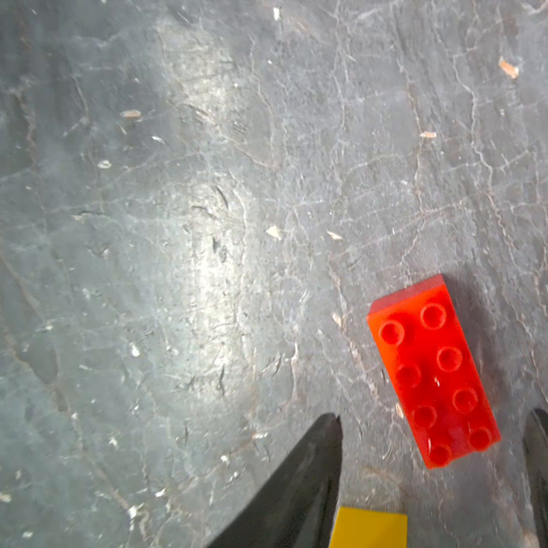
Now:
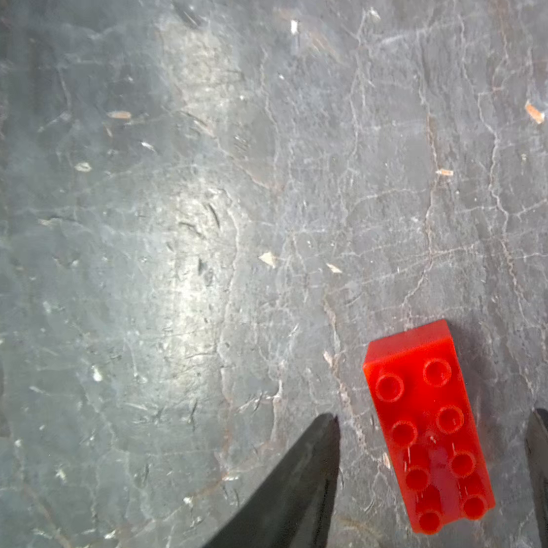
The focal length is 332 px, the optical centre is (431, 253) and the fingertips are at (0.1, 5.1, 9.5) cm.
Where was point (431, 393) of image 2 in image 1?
[430, 335]
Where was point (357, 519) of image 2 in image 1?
[377, 466]
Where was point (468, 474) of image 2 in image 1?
[471, 409]
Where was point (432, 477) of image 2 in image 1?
[438, 414]
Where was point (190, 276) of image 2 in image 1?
[206, 254]
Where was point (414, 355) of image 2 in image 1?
[412, 303]
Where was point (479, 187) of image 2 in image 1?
[462, 145]
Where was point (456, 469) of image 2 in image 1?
[460, 405]
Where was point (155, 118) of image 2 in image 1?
[162, 113]
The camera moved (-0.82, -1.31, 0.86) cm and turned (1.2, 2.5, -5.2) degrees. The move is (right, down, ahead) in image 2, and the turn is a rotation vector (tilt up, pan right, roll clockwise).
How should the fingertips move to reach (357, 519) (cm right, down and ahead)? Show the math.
In image 1: (377, 466)
Lens distortion: small
Corrected for the turn = (377, 466) rotated by (-1.2, -2.5, 5.2) degrees = (341, 471)
Disparity in y = 471 − 519 = -48 px
Pixels from centre = 471 − 253 = 218 px
Depth = (focal length × move down − pixels from centre × move ahead) ÷ disparity = (332 × (-1.31) − 218 × 0.86) ÷ (-48) = (-434.92 − 187.48) ÷ (-48) = -622.4 ÷ (-48) = 13.0 cm
Right of the camera ≈ -2.9 cm
Down from the camera ≈ 9.7 cm
From the fingertips = (right, down, depth) − fingertips = (-2.9, 9.7, 13.0) − (0.1, 5.1, 9.5) = (-3.0, 4.6, 3.5) cm
Between the fingers? no
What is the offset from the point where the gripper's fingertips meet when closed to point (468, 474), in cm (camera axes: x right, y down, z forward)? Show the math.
In image 1: (471, 409)
Lens distortion: small
Corrected for the turn = (471, 409) rotated by (-1.2, -2.5, 5.2) degrees = (442, 419)
Disparity in y = 419 − 474 = -55 px
Pixels from centre = 419 − 253 = 166 px
Depth = (focal length × move down − pixels from centre × move ahead) ÷ disparity = (332 × (-1.31) − 166 × 0.86) ÷ (-55) = (-434.92 − 142.76) ÷ (-55) = -577.68 ÷ (-55) = 10.5 cm
Right of the camera ≈ 1.2 cm
Down from the camera ≈ 6.5 cm
From the fingertips = (right, down, depth) − fingertips = (1.2, 6.5, 10.5) − (0.1, 5.1, 9.5) = (1.1, 1.4, 1.0) cm
Between the fingers? maybe
